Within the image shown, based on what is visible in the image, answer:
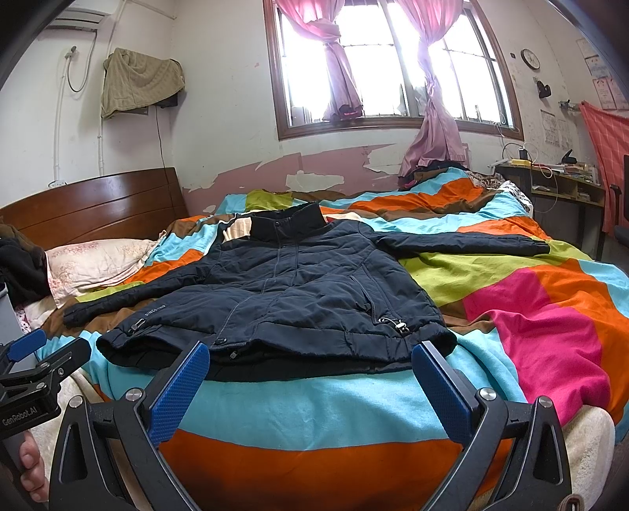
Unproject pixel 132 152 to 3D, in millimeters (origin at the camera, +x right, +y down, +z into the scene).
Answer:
(-1186, -822, 1145)

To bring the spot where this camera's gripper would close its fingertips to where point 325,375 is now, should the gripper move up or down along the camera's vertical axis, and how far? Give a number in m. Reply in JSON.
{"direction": "down", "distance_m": 0.068}

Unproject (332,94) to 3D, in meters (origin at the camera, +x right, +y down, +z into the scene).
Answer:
(0.150, -1.115, 1.191)

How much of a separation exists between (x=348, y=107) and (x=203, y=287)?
1.324 metres

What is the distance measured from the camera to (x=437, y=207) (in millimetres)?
957

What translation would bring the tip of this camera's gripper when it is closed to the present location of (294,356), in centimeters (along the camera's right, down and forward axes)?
(-1.6, 5.1, 11.6)

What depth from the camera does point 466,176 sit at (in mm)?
1066

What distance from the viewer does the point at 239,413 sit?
0.694ft

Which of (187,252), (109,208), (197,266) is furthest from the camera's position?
(109,208)

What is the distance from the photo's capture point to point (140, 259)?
850mm

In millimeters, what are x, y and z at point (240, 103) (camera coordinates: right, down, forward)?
(-479, -1202, 1338)

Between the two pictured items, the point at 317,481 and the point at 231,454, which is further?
the point at 231,454

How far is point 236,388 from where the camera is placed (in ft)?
0.769

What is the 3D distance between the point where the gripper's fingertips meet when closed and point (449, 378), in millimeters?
76

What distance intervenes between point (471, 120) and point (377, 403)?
189.5 cm

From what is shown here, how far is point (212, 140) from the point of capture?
1473 millimetres

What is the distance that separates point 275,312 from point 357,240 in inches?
15.74

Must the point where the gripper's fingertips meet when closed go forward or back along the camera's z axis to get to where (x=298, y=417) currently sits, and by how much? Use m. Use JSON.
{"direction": "forward", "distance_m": 0.074}

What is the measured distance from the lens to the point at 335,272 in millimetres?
524

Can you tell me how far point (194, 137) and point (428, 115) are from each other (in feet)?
5.440

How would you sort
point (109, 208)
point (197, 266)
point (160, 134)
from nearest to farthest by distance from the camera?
1. point (197, 266)
2. point (109, 208)
3. point (160, 134)

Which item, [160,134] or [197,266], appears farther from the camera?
[160,134]

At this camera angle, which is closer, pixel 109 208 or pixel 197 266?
pixel 197 266

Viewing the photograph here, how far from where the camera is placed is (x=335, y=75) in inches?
43.90

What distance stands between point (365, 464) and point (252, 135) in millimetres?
1750

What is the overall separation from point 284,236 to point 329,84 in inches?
45.52

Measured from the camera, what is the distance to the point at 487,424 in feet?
0.155
